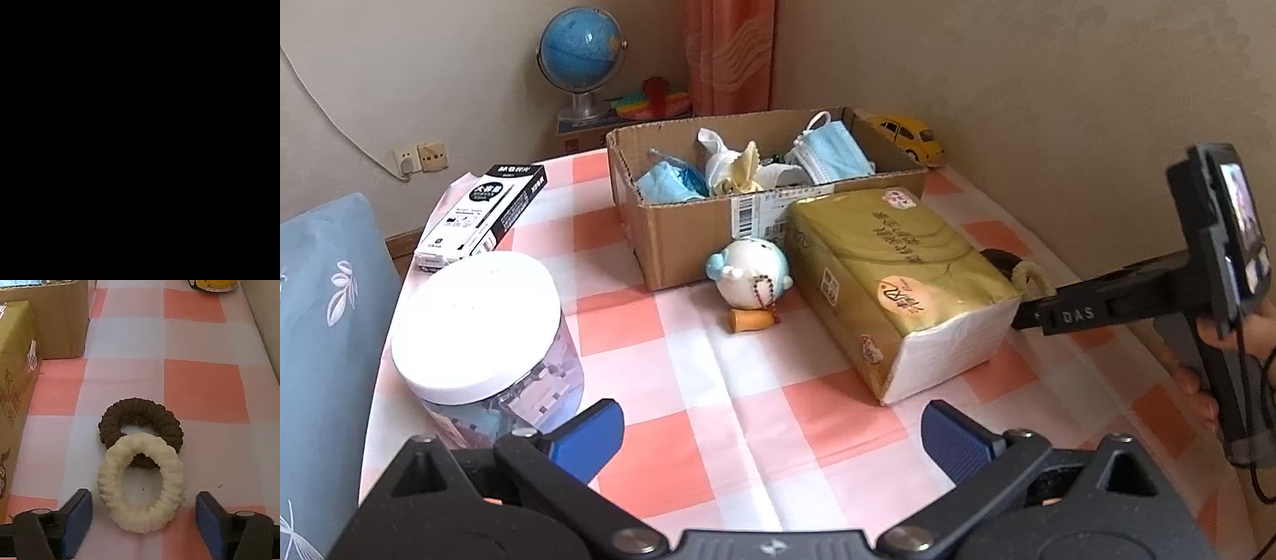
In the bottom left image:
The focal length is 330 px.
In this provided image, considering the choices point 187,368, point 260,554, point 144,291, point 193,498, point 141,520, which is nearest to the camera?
point 260,554

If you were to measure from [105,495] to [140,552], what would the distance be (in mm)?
33

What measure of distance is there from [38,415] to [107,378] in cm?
5.4

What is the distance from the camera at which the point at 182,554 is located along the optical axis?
15.1cm

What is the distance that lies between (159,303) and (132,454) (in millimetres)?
181

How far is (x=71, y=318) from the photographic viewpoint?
0.21 metres

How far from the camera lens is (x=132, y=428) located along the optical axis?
190mm

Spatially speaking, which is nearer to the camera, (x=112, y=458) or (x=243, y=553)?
(x=243, y=553)

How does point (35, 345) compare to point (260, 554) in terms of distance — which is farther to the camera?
point (35, 345)

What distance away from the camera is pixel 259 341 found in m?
0.26

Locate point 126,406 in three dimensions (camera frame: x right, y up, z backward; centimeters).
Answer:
(-0.8, 0.8, -19.0)

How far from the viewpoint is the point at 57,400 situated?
215 mm

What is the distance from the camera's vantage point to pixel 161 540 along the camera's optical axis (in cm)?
15.6

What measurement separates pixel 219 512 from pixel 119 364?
0.494 ft

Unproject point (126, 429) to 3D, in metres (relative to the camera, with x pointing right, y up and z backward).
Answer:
(-0.008, -0.005, -0.189)

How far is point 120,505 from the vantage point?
0.496ft

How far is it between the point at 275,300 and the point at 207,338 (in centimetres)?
6.5

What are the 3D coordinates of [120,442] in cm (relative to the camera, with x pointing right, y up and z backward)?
(-0.9, -1.1, -16.0)

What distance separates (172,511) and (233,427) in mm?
77

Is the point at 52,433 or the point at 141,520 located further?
the point at 52,433

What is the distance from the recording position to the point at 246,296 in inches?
12.21

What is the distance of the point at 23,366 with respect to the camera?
0.631ft

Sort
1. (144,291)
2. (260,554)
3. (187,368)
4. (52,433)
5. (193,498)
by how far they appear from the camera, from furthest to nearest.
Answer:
(144,291) > (187,368) > (52,433) > (193,498) > (260,554)
